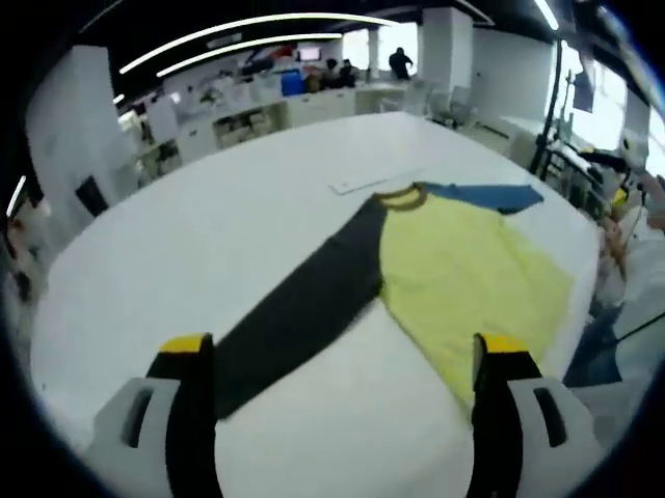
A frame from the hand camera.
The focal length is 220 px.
what depth is the shirt at pixel (457, 275) at Close to 31.4 cm.
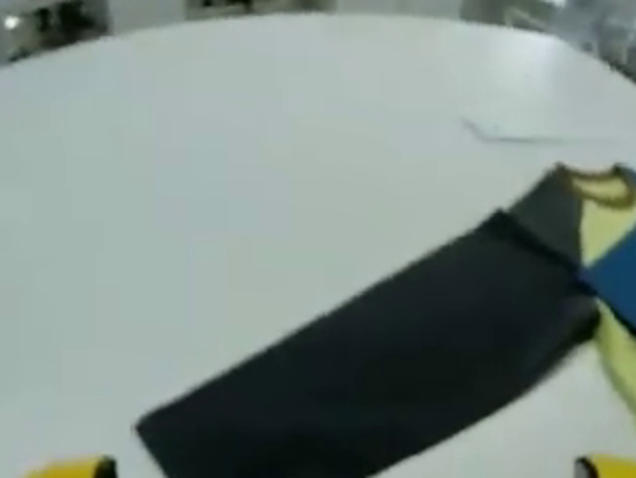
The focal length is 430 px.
what depth is the spot at pixel (307, 298) at Close to 27.9 cm.
